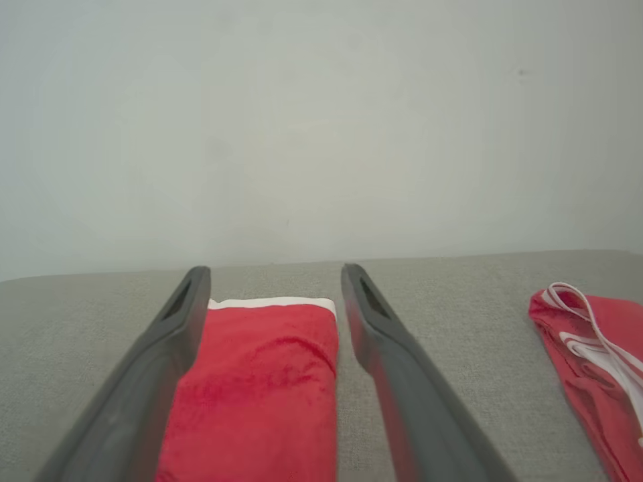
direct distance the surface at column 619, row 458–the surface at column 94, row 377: 388 millimetres
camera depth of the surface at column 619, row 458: 184 millimetres
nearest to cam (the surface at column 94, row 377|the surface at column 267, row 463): the surface at column 267, row 463
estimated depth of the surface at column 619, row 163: 541 millimetres
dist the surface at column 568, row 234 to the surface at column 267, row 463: 630 millimetres
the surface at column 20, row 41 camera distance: 521 millimetres
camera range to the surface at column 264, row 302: 288 millimetres
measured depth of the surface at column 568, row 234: 591 millimetres
